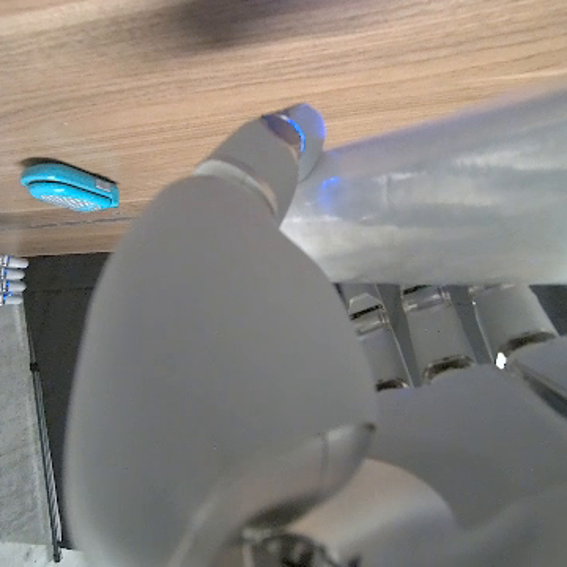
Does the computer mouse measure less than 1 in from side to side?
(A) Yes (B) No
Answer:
(B)
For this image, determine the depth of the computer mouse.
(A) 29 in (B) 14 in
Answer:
(B)
